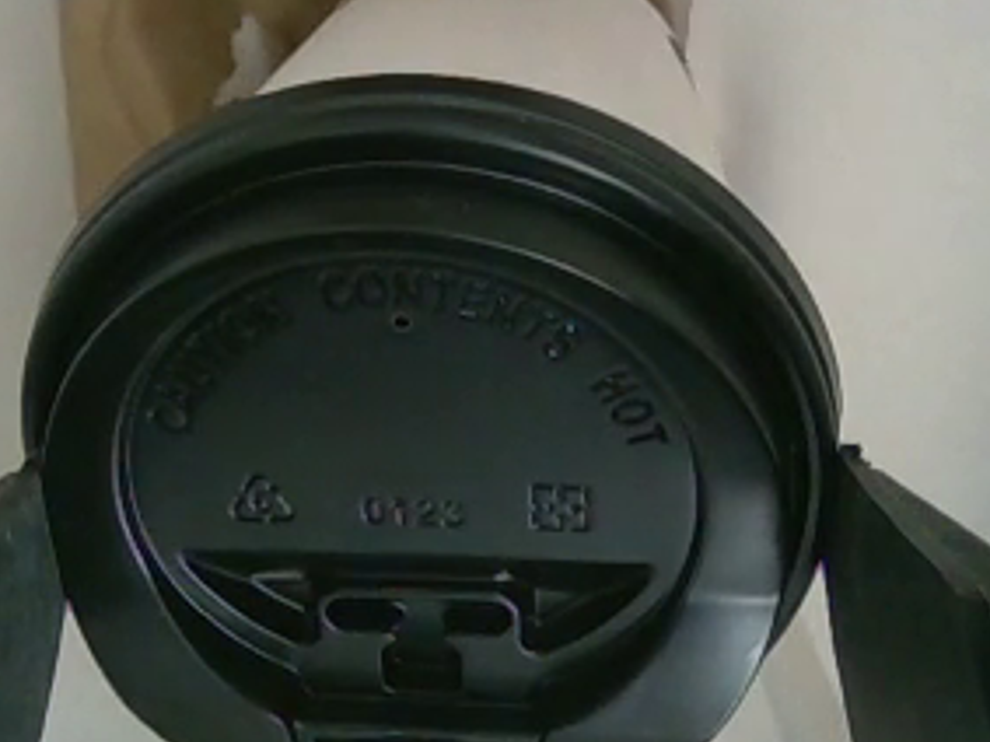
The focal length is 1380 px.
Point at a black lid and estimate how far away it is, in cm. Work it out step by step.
Position in the image: (435, 393)
Opposite edges: (30, 409), (820, 496)
Size in the image = √((820 − 30)² + (496 − 409)²) = 795 px
Physical size ≈ 8.1 cm
Depth = focal length × physical size / size in the image = 1380 × 8.1 / 795 = 14.1 cm
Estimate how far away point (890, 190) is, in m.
0.281
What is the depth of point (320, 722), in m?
0.149
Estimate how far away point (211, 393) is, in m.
0.135
